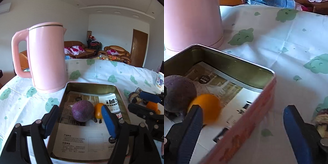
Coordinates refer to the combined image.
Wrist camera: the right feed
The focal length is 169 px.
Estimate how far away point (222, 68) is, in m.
0.266
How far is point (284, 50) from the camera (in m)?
0.331
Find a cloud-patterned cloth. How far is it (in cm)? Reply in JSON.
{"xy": [322, 51], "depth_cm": 30.7}
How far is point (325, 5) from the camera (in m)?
2.161
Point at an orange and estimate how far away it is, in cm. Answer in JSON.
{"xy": [206, 103], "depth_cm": 18.3}
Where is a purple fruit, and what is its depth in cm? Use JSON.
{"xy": [181, 93], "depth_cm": 18.5}
